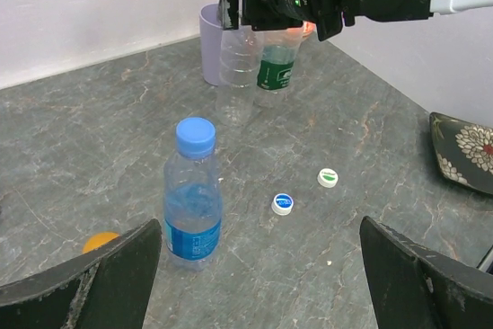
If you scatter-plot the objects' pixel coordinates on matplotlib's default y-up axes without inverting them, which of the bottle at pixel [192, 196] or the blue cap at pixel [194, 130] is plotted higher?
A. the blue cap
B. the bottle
B

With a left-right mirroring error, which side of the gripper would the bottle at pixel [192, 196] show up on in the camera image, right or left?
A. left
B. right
B

